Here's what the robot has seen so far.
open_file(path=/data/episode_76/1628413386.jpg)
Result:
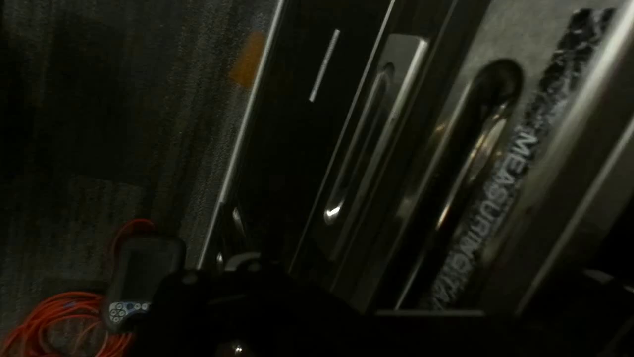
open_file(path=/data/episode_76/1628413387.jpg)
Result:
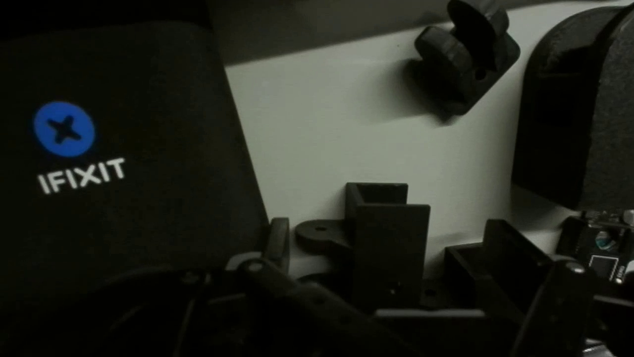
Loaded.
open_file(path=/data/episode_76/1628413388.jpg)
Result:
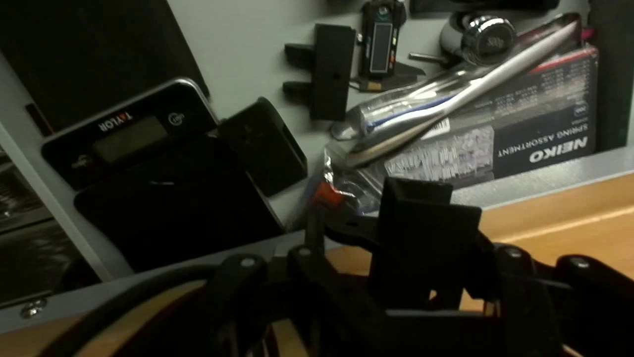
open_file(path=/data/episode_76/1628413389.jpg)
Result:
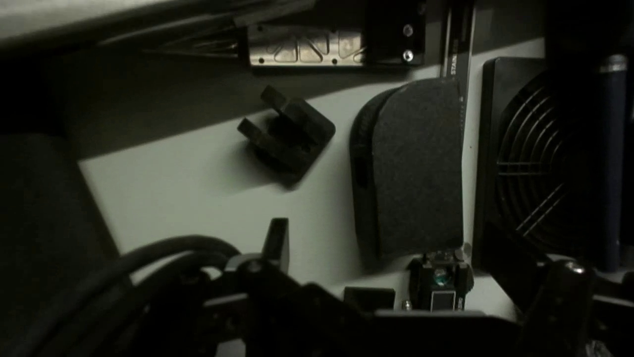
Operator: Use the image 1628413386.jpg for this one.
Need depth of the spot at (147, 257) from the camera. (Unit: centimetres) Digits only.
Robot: 97.4
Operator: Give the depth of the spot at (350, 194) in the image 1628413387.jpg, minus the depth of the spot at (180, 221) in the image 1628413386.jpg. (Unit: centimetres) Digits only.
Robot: -81.7
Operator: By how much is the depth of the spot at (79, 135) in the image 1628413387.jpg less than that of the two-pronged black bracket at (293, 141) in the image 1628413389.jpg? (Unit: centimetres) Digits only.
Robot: 5.1
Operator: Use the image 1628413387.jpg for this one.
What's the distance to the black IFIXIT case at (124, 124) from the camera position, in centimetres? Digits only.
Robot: 14.1
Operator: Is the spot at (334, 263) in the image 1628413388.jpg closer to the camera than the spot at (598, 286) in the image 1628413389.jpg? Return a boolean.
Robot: false
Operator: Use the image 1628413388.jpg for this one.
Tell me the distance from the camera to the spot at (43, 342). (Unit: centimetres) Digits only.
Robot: 27.8
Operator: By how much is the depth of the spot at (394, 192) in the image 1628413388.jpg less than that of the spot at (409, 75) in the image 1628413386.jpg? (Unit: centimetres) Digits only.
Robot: 14.3
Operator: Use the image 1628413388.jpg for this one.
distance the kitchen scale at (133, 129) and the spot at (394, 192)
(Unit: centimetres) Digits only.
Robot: 25.4
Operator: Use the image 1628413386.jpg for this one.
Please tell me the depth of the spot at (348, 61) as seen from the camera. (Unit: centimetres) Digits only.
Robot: 39.9
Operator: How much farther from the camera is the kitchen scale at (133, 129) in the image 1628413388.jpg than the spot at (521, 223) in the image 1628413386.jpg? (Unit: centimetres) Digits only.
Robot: 17.8
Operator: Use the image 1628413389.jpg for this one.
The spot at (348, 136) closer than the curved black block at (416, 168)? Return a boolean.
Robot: false
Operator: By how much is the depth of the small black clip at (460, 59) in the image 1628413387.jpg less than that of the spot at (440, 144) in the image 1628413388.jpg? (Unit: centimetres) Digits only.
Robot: 19.8
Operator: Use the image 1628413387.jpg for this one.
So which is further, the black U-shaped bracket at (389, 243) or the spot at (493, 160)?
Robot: spot at (493, 160)
